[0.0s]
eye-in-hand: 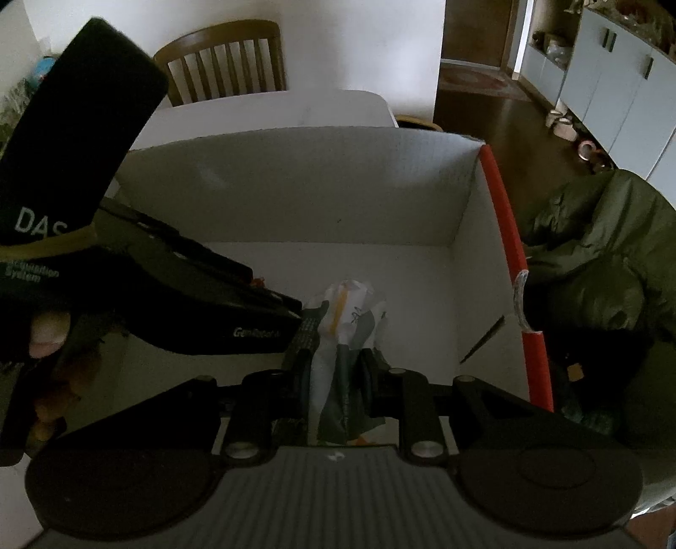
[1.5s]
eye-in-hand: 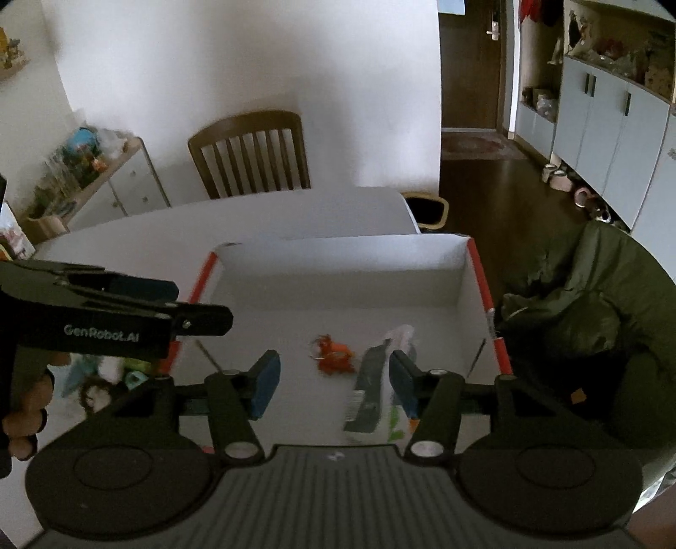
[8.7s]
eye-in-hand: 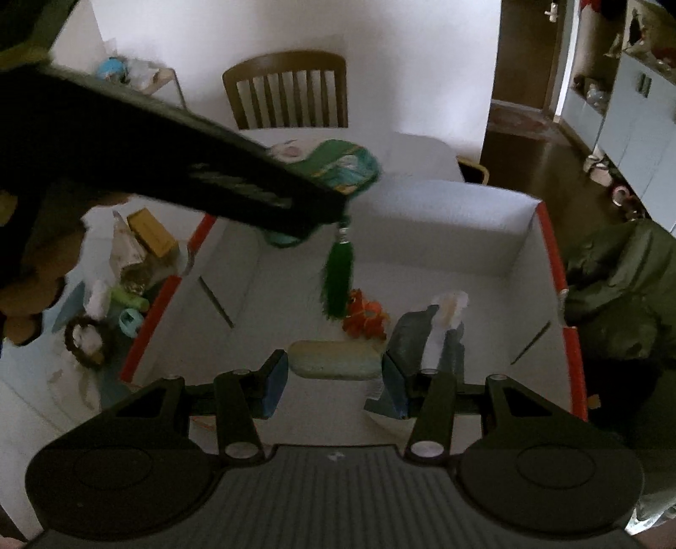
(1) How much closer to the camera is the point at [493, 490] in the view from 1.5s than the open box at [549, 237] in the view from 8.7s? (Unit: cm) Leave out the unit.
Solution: 15.5
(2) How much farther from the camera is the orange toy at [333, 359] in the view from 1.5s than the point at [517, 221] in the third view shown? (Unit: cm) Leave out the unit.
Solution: 8.1
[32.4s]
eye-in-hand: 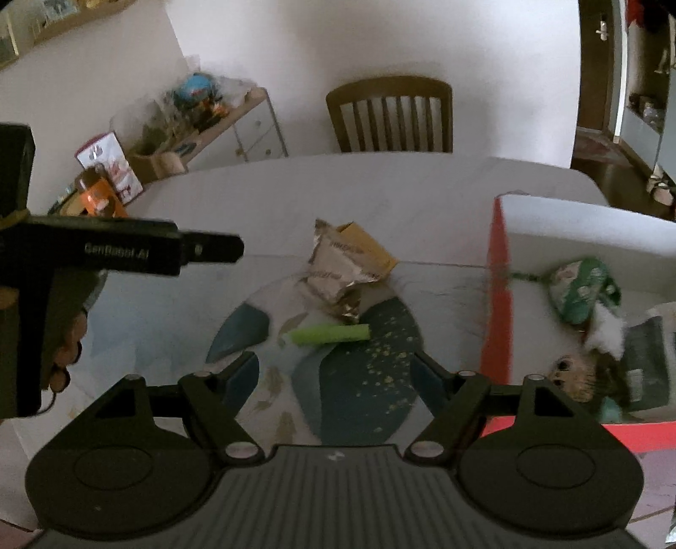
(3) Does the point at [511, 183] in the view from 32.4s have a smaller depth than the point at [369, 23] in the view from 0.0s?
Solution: yes
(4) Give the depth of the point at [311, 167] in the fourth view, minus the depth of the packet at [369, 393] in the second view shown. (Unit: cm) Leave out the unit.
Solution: 32.1
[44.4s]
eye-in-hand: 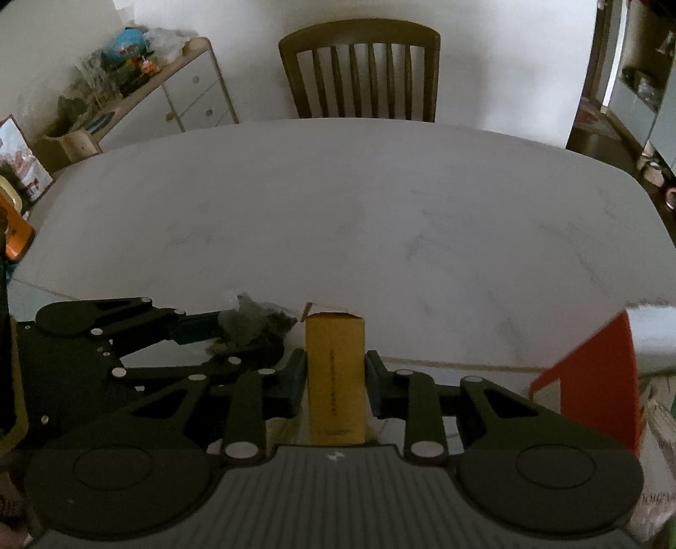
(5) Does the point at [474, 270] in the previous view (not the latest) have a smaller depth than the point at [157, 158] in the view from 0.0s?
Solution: no
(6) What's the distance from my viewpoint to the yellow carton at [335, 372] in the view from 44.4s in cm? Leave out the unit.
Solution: 13.1
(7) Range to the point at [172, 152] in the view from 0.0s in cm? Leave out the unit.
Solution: 18.2
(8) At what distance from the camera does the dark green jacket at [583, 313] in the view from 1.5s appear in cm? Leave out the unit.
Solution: 42.1
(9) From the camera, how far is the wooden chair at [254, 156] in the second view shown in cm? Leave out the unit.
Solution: 112.7
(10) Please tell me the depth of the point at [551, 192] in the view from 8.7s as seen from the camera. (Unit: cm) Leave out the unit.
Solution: 148.4
